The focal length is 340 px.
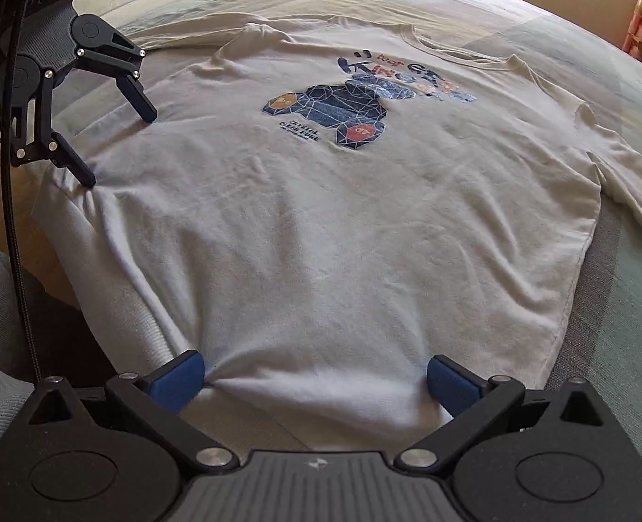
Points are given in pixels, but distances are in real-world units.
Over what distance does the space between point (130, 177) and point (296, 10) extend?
0.45 metres

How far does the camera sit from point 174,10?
0.58m

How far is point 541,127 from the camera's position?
253 mm

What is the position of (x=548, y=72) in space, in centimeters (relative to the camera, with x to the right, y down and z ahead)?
(31.8, -26.7, 35.4)

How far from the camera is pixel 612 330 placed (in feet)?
0.49

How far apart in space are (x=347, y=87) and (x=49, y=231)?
0.28m

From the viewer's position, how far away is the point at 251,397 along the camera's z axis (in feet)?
0.44

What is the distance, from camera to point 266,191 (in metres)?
0.20

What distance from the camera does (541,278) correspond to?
0.17 m

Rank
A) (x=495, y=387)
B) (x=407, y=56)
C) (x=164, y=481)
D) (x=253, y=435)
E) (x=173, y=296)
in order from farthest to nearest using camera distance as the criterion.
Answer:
(x=407, y=56)
(x=173, y=296)
(x=253, y=435)
(x=495, y=387)
(x=164, y=481)

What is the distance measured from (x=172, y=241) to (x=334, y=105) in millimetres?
174

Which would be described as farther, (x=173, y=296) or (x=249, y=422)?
(x=173, y=296)

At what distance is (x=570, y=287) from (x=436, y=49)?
354 millimetres

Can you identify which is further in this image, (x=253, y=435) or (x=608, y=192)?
(x=608, y=192)

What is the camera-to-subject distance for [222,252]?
178mm

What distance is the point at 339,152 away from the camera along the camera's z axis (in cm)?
22.8

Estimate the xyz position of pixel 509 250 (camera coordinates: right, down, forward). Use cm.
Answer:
(10.9, -0.7, 18.1)

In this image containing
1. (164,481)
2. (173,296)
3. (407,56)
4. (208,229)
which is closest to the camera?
(164,481)

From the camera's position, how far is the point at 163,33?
44.4cm

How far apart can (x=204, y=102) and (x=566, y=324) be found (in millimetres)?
325

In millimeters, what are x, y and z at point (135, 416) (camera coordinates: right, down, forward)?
(-42, 34, 64)

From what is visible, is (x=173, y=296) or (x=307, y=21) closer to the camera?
(x=173, y=296)

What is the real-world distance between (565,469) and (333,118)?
262mm
